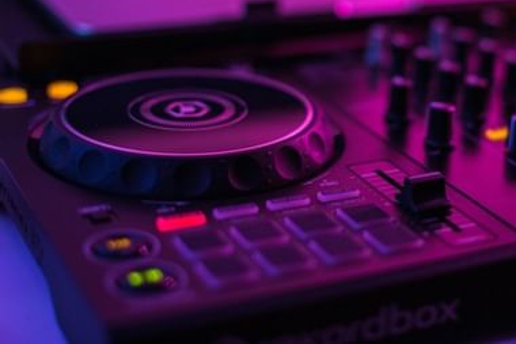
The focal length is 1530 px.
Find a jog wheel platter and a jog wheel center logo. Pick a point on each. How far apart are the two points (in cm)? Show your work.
Jog wheel platter: at (186, 135), depth ≈ 63.3 cm
Jog wheel center logo: at (188, 110), depth ≈ 65.8 cm
Gap in the image plane ≈ 1.0 cm
Depth gap = 65.8 - 63.3 = 2.5 cm
Straight-line distance = √(gap in the image plane² + depth gap²) = √(1.0² + 2.5²) = 2.7 cm
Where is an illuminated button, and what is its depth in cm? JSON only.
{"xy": [124, 245], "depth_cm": 57.2}
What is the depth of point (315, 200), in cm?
61.5
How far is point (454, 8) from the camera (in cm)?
84.7
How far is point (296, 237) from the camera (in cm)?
58.6
